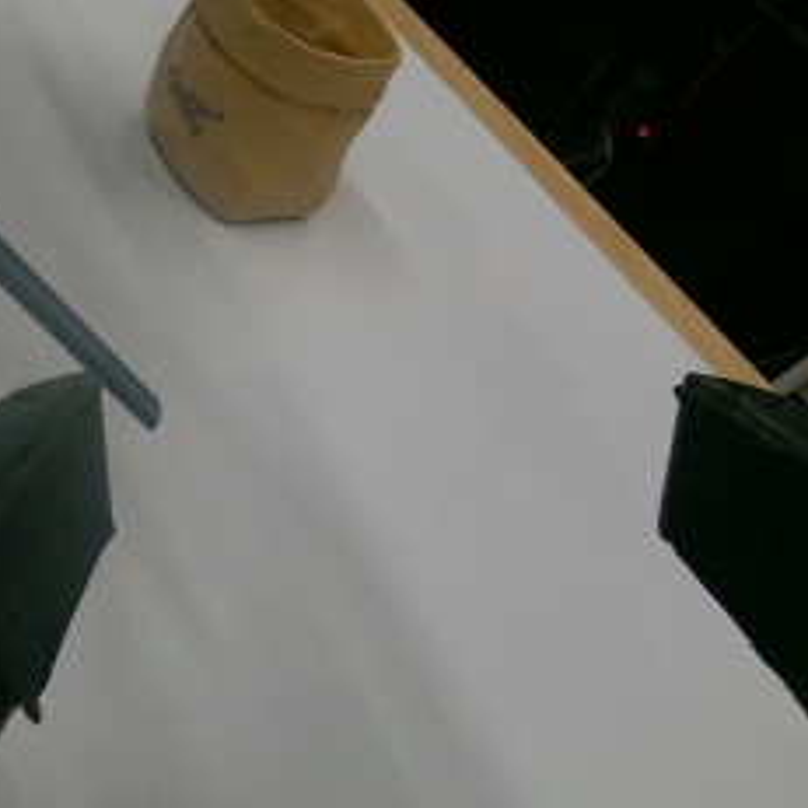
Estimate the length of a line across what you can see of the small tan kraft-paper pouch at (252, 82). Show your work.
Real span ≈ 7.6 cm
Endpoints: (170, 38), (355, 137)
Span in the image = sqrt((355 - 170)^2 + (137 - 38)^2) = 210 px
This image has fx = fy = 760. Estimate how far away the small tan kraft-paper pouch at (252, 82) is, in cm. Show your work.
Depth = focal length * real span / span in the image = 760 * 7.6 / 210 = 27.5 cm
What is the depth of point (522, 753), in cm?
20.6
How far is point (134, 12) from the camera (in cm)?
36.9
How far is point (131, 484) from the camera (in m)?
0.20
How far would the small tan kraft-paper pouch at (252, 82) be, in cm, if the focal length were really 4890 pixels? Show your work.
Depth = focal length * real span / span in the image = 4890 * 7.6 / 210 = 177.0 cm
